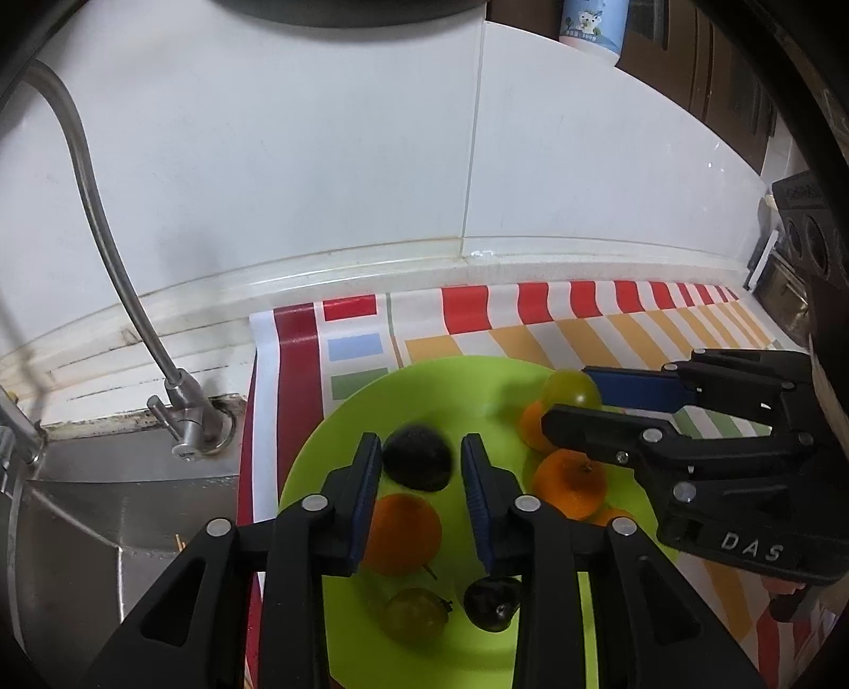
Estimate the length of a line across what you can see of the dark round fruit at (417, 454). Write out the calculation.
Physical size ~ 2.7 cm
Opposite edges: (417, 422), (417, 491)
Size in pixels = 491 - 422 = 69 px
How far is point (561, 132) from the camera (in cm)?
20.0
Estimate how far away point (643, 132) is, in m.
0.203
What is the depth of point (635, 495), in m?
0.151
